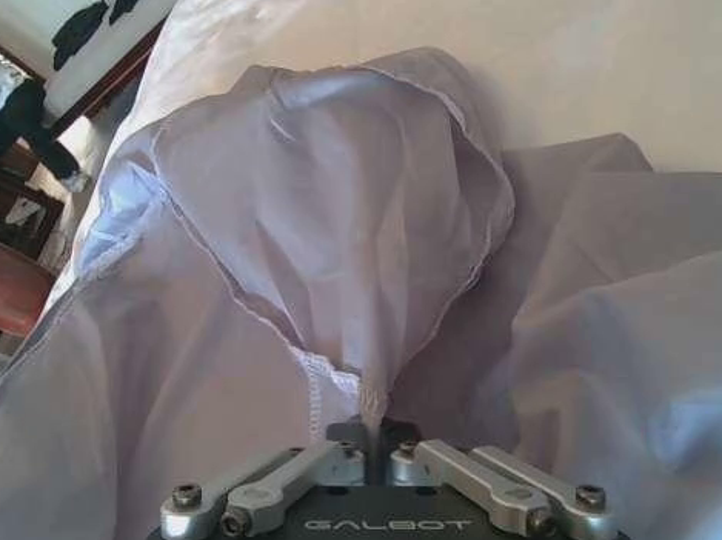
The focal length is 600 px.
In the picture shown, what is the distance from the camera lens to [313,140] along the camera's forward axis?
27.6 centimetres

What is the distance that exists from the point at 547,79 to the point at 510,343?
0.472ft

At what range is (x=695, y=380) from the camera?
6.54 inches

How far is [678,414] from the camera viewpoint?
162mm

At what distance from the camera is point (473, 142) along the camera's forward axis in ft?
0.830

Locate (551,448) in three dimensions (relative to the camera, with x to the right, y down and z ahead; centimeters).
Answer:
(5.9, 5.6, 18.8)

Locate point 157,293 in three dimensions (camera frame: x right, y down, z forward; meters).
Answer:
(-0.136, 0.016, 0.397)

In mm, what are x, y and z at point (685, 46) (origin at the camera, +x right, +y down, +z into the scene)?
(133, -91, 254)

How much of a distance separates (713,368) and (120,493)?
28.3 cm

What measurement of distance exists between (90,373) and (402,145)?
236mm

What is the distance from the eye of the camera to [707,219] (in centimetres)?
20.6

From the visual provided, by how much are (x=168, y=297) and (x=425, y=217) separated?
0.217 meters

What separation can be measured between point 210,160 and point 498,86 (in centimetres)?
15.5

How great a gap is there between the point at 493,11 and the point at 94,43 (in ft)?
10.989

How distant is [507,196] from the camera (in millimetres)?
245

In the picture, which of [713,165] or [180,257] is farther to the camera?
[180,257]

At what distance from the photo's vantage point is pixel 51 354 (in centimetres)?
36.4

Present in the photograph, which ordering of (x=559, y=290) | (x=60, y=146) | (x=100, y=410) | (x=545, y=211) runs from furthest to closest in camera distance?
(x=60, y=146) → (x=100, y=410) → (x=545, y=211) → (x=559, y=290)

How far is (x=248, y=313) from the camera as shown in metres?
0.330

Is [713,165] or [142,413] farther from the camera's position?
[142,413]

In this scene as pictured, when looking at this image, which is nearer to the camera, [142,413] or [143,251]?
[142,413]

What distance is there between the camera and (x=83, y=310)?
38.6 cm

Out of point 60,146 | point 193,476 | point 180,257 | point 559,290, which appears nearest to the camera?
point 559,290
